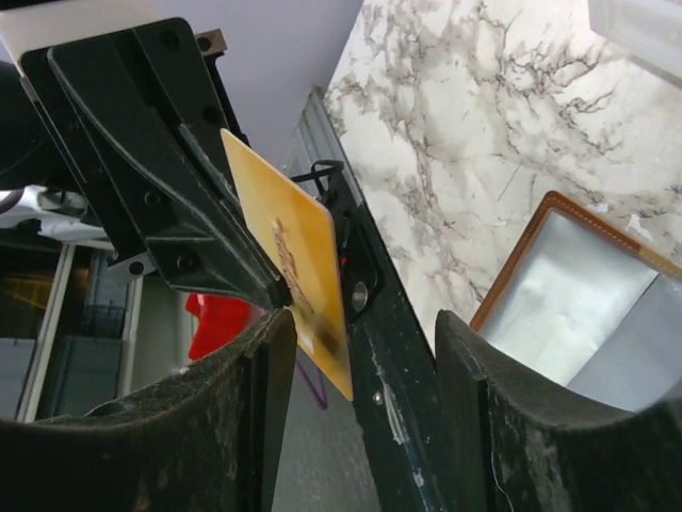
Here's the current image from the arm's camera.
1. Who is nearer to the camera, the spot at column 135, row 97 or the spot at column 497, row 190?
spot at column 135, row 97
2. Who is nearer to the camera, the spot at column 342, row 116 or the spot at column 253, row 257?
spot at column 253, row 257
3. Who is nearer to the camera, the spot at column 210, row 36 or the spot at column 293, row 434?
spot at column 210, row 36
